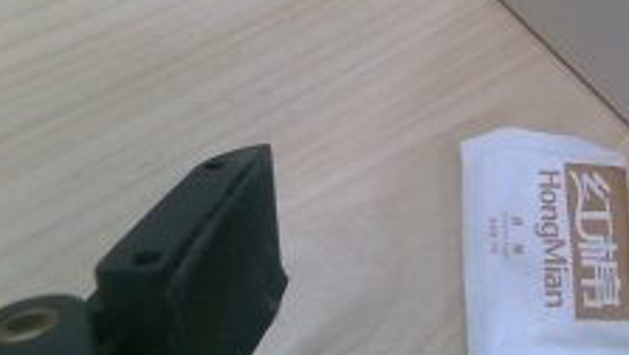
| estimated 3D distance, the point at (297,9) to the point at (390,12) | 3 cm |
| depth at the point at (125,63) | 19 cm |
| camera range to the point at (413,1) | 20 cm |
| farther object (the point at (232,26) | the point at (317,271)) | the point at (232,26) |
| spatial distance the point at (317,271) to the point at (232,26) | 8 cm |
